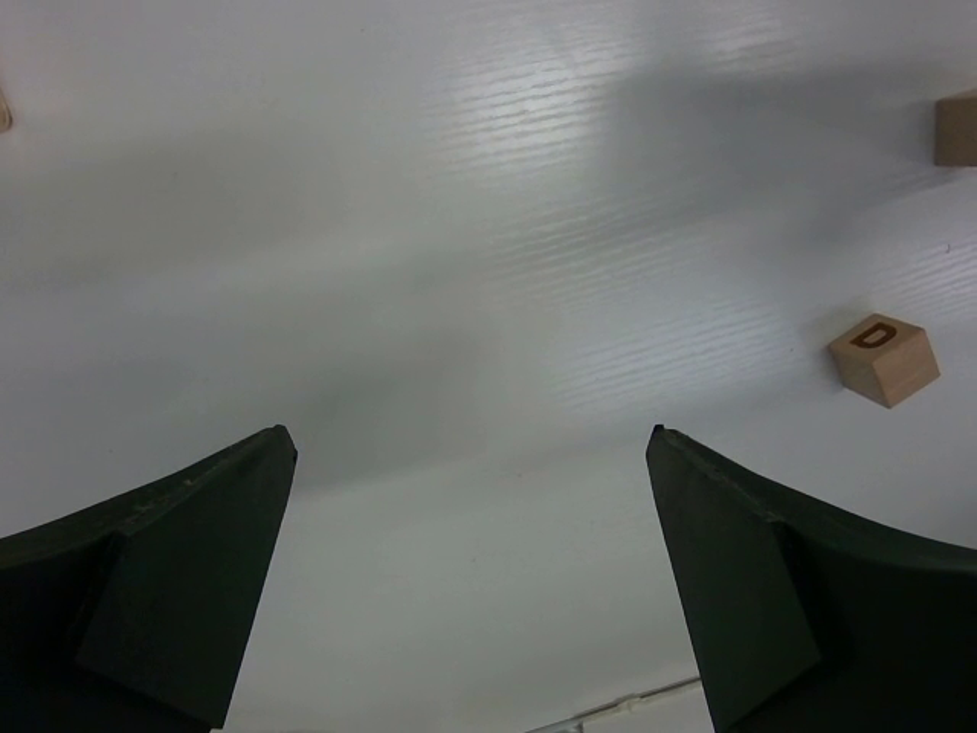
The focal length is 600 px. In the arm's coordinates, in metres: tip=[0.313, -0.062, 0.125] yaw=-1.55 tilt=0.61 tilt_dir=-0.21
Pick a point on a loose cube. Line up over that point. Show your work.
Loose cube: at (883, 359)
Spot straight below the gripper: (435, 335)
Offset right in the picture: about 0.204 m
Offset up in the picture: about -0.015 m
Picture right, in the arm's axes = (cos(yaw), sin(yaw)) = (cos(-1.55), sin(-1.55)) = (0.021, -1.000)
Picture up, in the arm's axes = (-sin(yaw), cos(yaw)) = (1.000, 0.021)
Move = offset right * picture right + offset up * picture up = 0.204 * (0.021, -1.000) + (-0.015) * (1.000, 0.021) = (-0.011, -0.204) m
New position = tip + move = (0.313, -0.062) + (-0.011, -0.204) = (0.302, -0.266) m
Distance to move = sqrt((-0.011)^2 + (-0.204)^2) = 0.204 m
Already lined up (within 0.02 m)? 0.204 >= 0.02, so no
